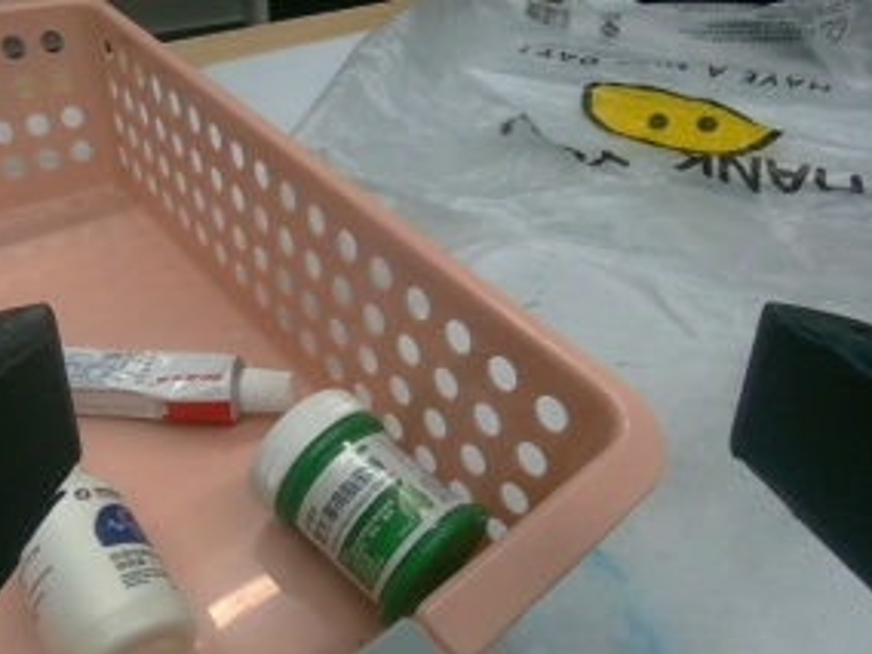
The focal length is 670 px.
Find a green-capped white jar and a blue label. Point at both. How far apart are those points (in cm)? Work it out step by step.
Green-capped white jar: pixel (373, 508), depth ≈ 16.3 cm
Blue label: pixel (105, 591), depth ≈ 14.9 cm
Gap across the image ≈ 6.2 cm
Depth gap = 16.3 - 14.9 = 1.4 cm
Distance = sqrt(gap across the image^2 + depth gap^2) = sqrt(6.2^2 + 1.4^2) = 6.4 cm
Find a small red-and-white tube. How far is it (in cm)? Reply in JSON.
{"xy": [158, 382], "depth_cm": 21.2}
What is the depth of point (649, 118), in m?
0.417
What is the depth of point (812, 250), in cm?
32.7
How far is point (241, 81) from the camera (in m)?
0.413
